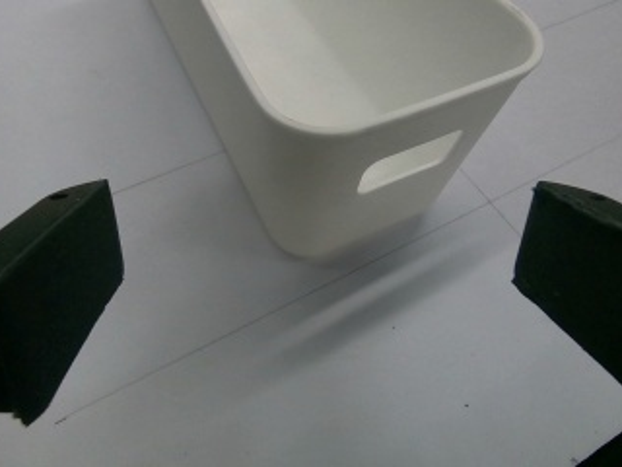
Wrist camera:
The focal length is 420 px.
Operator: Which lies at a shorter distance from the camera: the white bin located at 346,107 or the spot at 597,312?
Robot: spot at 597,312
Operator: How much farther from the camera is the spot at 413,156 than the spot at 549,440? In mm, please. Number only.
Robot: 59
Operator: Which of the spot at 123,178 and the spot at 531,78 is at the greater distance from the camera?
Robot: spot at 531,78
